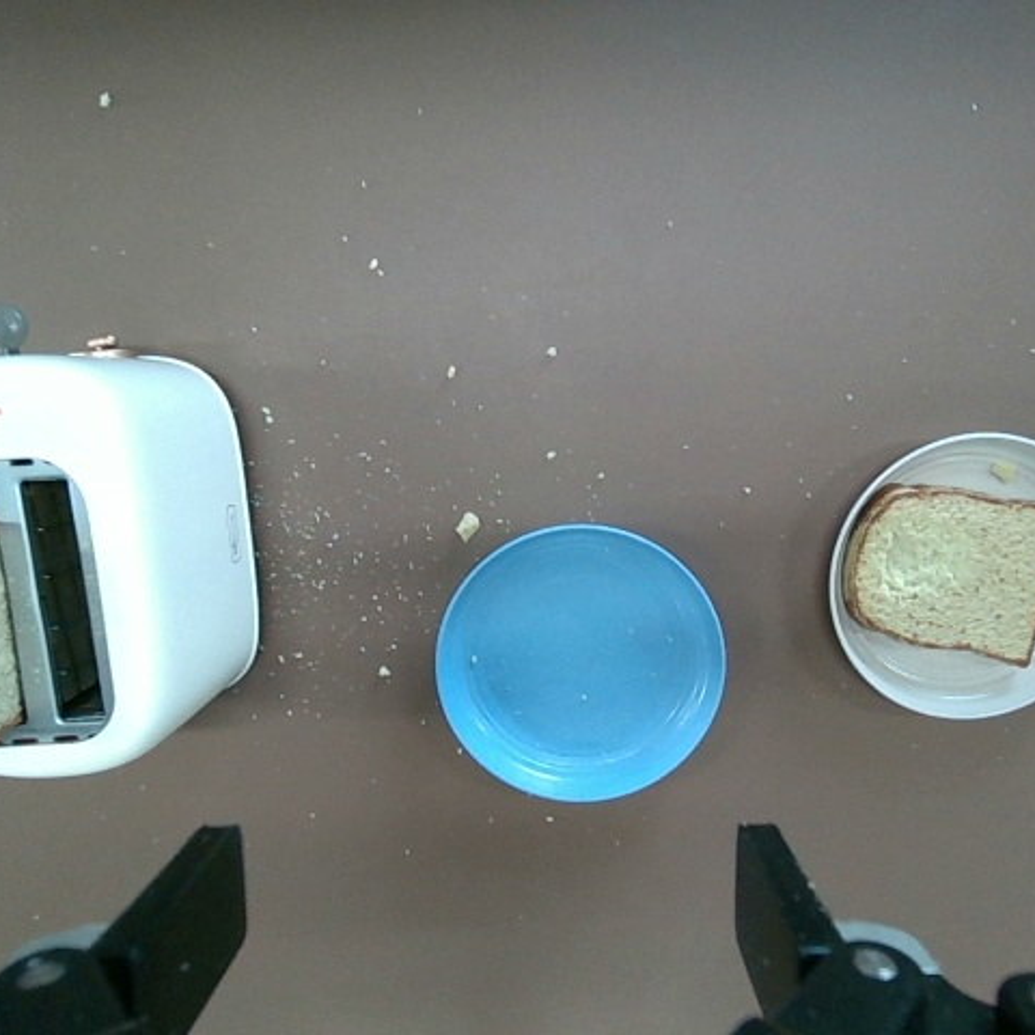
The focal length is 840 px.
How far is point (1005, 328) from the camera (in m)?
0.553
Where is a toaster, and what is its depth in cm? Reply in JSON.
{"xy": [100, 453], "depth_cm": 41.1}
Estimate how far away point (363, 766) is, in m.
0.607
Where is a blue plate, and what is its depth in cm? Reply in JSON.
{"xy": [578, 667], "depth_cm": 58.8}
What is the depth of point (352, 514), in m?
0.577
